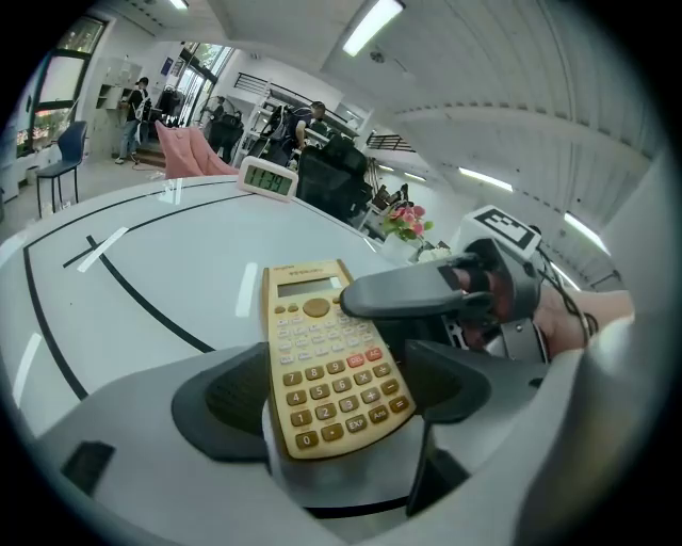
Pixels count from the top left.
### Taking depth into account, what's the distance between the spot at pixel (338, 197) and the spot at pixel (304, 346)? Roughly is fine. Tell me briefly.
Straight line: 108 centimetres.

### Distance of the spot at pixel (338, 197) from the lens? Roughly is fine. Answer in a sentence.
The depth is 103 centimetres.

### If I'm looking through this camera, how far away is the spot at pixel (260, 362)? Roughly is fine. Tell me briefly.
Roughly 6 centimetres.

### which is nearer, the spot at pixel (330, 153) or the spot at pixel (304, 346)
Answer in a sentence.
That's the spot at pixel (304, 346).

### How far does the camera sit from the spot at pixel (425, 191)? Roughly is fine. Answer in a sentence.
That's 467 centimetres.

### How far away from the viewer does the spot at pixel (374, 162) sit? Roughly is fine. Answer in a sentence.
I'd estimate 555 centimetres.

